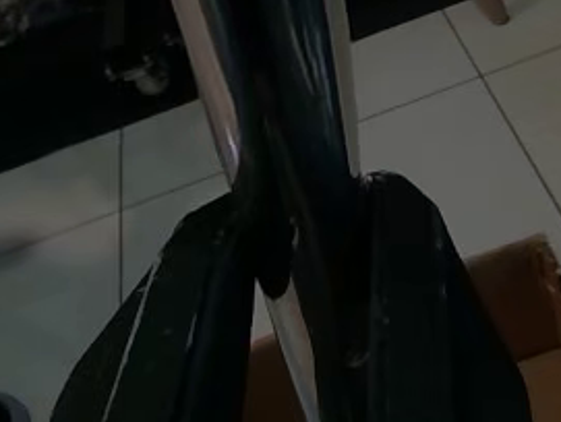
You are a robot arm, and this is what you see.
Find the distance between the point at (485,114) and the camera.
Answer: 102.6 centimeters
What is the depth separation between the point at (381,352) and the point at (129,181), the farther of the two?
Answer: 111.1 centimeters
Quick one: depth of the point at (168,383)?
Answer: 7.5 centimeters
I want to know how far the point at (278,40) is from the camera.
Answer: 8.2 centimeters
